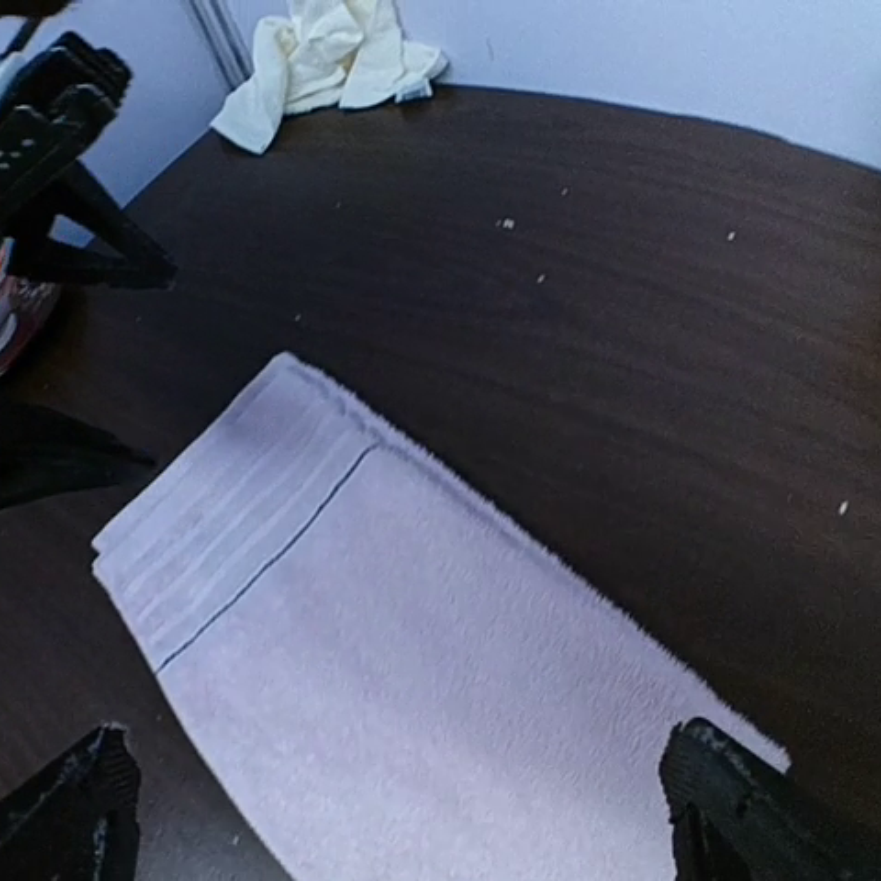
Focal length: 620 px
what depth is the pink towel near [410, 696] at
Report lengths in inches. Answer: Around 9.1 inches.
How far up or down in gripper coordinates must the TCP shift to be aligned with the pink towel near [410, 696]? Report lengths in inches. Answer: Move 3.9 inches down.
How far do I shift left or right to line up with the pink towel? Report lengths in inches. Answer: Looks like 0.2 inches to the right.
